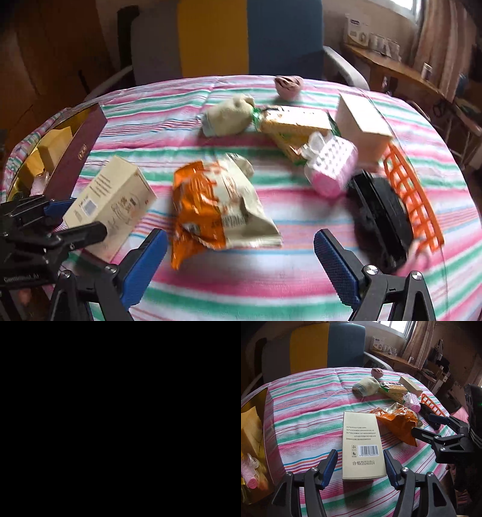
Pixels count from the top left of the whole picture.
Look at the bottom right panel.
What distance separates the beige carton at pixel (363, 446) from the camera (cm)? 10.8 centimetres.
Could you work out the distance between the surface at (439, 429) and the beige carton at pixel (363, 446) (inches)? 12.2 inches.
